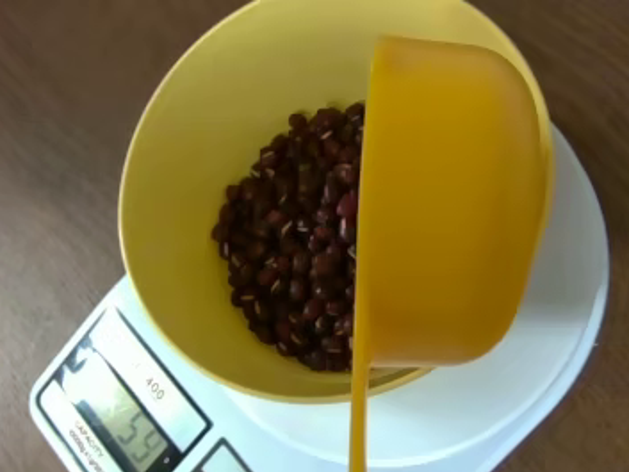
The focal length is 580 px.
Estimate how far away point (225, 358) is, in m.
0.161
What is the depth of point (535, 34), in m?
0.239
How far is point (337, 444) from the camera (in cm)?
18.7
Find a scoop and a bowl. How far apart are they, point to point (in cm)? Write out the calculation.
Scoop: pixel (455, 196), depth ≈ 10.1 cm
Bowl: pixel (277, 63), depth ≈ 18.1 cm
Difference across the image ≈ 7.4 cm
Depth difference = 18.1 − 10.1 = 8.0 cm
Total distance = √(difference across the image² + depth difference²) = √(7.4² + 8.0²) = 10.9 cm
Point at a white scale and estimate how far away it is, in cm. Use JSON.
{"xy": [205, 465], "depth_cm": 21.2}
